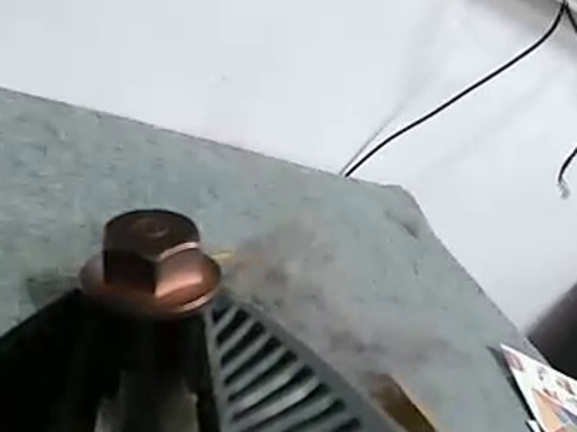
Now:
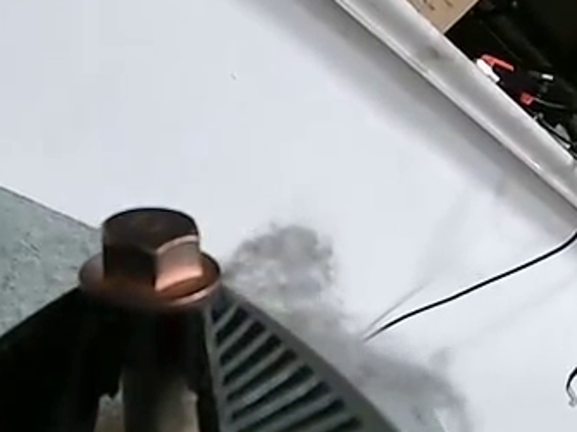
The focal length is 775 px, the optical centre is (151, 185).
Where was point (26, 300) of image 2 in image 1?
out of view
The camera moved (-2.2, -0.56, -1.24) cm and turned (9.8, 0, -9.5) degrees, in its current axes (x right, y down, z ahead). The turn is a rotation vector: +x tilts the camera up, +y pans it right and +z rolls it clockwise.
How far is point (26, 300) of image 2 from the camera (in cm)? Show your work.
In image 1: out of view, so can't triangulate
Depth by eye ≈ 42.5 cm
